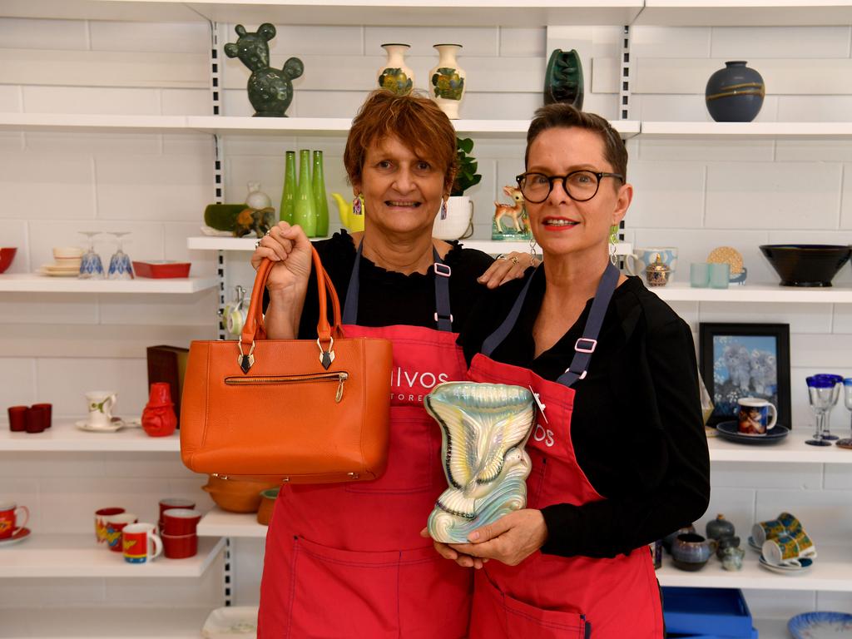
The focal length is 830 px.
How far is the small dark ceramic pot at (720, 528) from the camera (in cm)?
252.0
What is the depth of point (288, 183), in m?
2.408
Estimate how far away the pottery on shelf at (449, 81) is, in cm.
230.1
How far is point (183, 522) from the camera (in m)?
2.488
